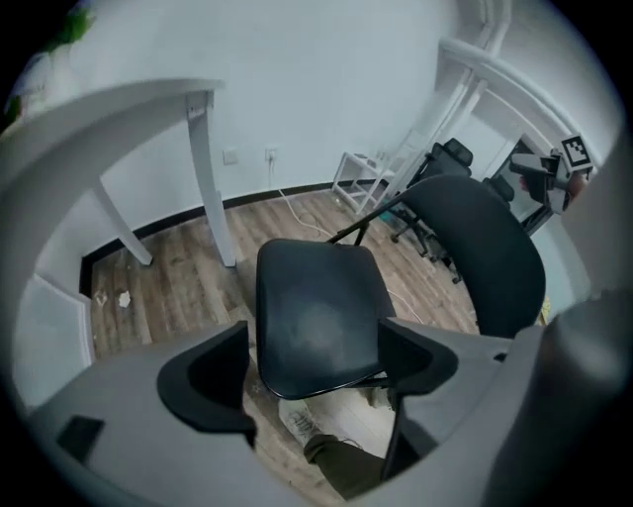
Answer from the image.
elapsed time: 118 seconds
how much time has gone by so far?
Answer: 118 seconds have gone by.
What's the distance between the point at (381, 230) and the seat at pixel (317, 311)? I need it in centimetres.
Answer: 127.4 cm
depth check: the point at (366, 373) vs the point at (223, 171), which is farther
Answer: the point at (223, 171)
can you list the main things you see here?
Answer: black chairs, a white table, a white stool or rack, a cable, a wall outlet, someone's foot, gripper jaws
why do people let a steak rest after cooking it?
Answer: resting helps the meat hold on to its juices when you cut it.
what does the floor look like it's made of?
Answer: wood or wood-look planks
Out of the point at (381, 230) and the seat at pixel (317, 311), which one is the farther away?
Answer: the point at (381, 230)
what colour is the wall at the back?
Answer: the wall is white.
